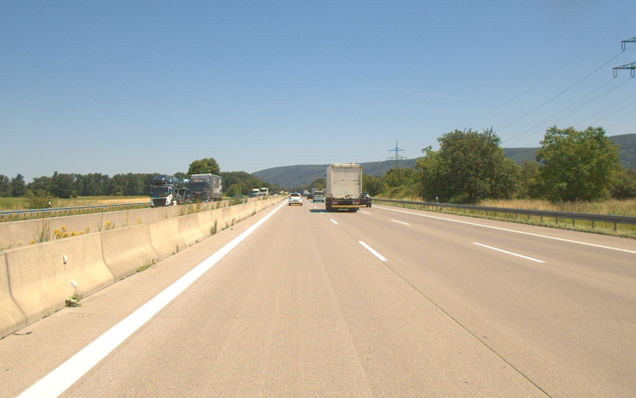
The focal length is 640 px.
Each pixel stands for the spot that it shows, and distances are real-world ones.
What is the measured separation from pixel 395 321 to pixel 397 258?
7.67 metres

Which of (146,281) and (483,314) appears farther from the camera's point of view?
(146,281)

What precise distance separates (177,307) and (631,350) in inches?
215

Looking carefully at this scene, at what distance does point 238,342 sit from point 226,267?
6653 mm

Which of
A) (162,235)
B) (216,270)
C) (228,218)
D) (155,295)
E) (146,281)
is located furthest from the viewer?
(228,218)

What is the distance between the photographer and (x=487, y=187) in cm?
7382

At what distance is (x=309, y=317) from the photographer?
8.01 metres

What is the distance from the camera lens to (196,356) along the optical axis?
609cm

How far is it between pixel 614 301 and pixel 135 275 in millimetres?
8062

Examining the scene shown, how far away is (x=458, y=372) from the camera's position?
18.5 feet

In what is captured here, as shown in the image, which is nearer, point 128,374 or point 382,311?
point 128,374

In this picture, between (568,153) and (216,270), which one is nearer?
(216,270)

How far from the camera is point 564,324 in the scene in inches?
302

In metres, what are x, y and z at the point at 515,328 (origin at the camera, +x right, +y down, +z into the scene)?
(2.27, 1.42, 7.39)

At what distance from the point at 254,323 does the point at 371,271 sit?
17.7 ft

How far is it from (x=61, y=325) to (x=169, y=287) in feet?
9.88

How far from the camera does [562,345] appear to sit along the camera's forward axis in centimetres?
659

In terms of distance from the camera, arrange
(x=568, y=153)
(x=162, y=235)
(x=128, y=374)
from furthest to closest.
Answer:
1. (x=568, y=153)
2. (x=162, y=235)
3. (x=128, y=374)

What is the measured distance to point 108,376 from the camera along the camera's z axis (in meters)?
5.36

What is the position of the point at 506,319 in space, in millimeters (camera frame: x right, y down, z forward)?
(2330, 1420, 7963)

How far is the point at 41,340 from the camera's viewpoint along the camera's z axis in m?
6.53

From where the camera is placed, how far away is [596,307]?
353 inches

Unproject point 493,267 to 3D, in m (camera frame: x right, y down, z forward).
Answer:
(3.73, 1.39, 13.65)
